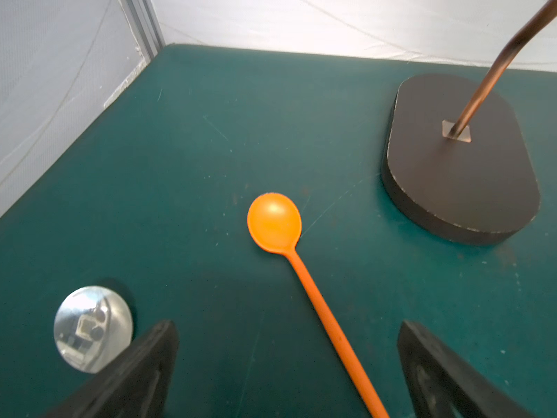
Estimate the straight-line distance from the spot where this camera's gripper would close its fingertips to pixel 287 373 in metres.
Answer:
0.056

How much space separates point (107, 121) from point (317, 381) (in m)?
0.322

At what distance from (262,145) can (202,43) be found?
0.924 ft

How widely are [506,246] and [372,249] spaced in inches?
4.08

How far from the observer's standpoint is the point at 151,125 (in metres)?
0.269

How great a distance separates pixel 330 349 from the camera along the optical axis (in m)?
0.141

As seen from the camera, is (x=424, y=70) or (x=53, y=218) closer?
(x=53, y=218)

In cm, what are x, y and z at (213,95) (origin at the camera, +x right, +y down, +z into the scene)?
(-8.3, -13.5, 30.0)

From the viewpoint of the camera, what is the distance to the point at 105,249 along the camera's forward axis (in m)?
0.185

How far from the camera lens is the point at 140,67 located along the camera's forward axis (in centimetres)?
40.5

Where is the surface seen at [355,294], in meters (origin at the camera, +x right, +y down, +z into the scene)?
(0.052, 0.054, 0.157)

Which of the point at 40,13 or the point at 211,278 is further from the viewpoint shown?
the point at 40,13

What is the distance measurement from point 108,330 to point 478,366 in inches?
8.52

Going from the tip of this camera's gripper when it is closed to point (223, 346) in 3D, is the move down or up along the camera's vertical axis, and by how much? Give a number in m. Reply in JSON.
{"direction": "down", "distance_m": 0.030}

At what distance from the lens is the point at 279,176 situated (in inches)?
8.65

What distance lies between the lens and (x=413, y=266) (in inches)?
6.54

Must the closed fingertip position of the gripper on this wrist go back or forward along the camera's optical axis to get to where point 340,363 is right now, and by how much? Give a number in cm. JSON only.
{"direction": "forward", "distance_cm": 4.0}

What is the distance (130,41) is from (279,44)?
24.1 cm

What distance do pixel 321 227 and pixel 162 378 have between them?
132 millimetres

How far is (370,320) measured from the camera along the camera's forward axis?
0.148 m

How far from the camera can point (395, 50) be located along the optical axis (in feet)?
1.145

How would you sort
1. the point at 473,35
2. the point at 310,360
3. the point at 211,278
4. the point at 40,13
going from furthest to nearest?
the point at 473,35
the point at 40,13
the point at 211,278
the point at 310,360

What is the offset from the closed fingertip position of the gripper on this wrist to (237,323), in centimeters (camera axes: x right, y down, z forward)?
(-3.0, 2.0, 5.5)

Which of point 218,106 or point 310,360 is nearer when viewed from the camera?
point 310,360

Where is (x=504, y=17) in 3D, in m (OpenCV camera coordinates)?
(0.306, -0.242, 0.295)

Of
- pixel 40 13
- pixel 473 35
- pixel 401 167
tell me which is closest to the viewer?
pixel 401 167

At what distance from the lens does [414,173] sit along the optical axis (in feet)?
0.619
